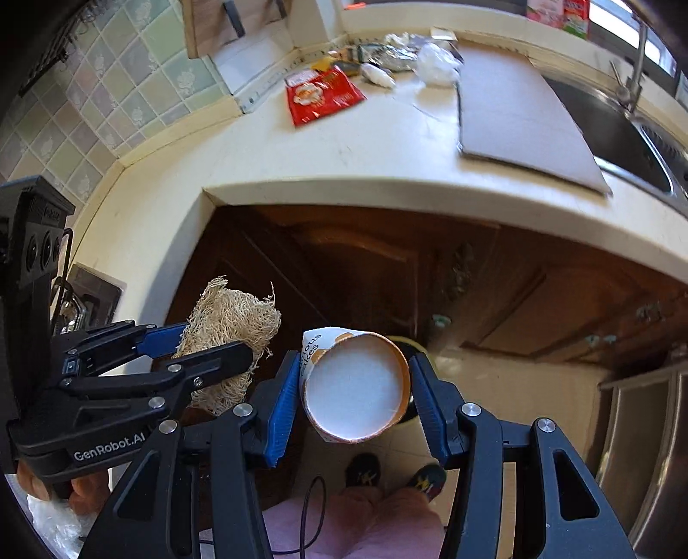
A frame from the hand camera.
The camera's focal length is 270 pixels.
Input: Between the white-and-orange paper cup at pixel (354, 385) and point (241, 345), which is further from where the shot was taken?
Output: Point (241, 345)
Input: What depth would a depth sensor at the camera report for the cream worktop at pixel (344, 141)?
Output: ~9.6 inches
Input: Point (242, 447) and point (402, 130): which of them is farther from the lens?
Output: Point (402, 130)
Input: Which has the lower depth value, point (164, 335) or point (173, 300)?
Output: Point (164, 335)
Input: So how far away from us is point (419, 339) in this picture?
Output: ~26.8 inches
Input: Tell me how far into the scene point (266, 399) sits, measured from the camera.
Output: ~3.3 inches
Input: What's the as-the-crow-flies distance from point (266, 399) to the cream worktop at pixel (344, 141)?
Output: ~10.0 inches
